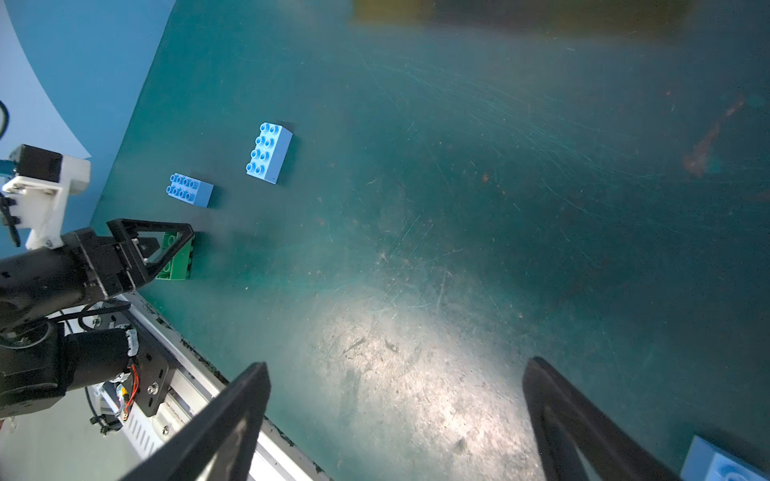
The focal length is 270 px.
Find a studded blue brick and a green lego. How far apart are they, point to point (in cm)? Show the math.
Studded blue brick: at (274, 139), depth ≈ 31.9 cm
Green lego: at (175, 271), depth ≈ 34.9 cm
Gap in the image plane ≈ 20.7 cm
Depth gap = 34.9 - 31.9 = 3.0 cm
Straight-line distance = √(gap in the image plane² + depth gap²) = √(20.7² + 3.0²) = 20.9 cm
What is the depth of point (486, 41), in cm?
25.6
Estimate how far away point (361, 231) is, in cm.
27.4
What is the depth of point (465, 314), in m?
0.223
